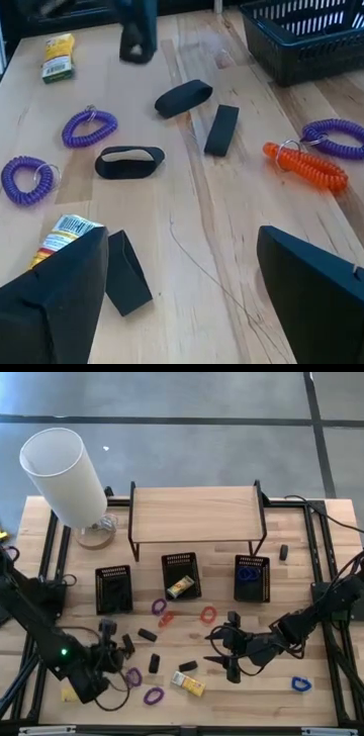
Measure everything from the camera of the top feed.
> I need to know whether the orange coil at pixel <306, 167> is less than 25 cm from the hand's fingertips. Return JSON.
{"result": true}
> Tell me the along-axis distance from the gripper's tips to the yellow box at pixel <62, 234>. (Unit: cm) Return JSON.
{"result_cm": 10.1}
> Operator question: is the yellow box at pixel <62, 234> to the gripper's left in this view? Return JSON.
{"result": true}
